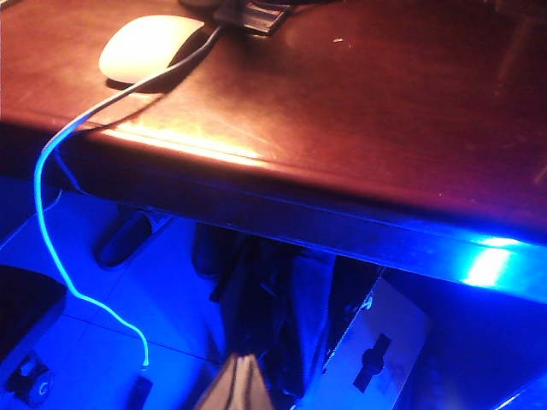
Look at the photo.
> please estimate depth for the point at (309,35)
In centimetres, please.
36.2 centimetres
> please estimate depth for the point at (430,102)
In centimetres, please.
28.8 centimetres
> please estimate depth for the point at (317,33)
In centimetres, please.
36.5 centimetres
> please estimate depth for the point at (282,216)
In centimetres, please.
25.6 centimetres
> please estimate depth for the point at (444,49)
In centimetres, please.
34.4 centimetres
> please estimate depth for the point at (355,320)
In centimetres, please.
79.0 centimetres
